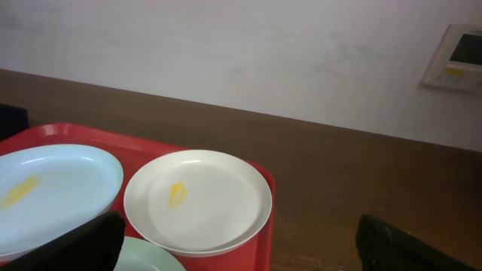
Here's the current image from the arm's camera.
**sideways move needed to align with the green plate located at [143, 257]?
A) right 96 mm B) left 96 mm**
B

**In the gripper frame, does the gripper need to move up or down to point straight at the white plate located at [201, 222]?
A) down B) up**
A

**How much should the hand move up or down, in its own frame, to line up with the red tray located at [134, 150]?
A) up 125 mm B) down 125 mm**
B

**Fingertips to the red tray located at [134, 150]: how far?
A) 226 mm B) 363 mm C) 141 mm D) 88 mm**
B

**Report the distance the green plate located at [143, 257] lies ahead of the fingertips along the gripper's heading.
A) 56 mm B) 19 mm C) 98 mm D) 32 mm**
C

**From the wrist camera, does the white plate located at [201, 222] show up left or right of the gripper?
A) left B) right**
A

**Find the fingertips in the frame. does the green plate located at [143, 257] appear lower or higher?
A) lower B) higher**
A

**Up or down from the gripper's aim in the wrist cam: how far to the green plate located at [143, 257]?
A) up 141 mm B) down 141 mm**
B

